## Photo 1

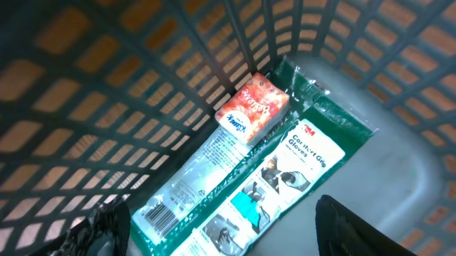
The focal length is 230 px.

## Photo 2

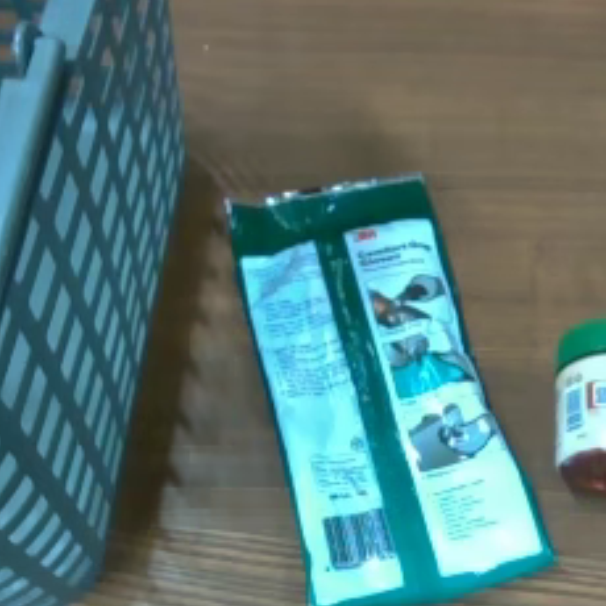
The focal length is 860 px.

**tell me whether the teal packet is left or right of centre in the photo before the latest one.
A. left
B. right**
B.

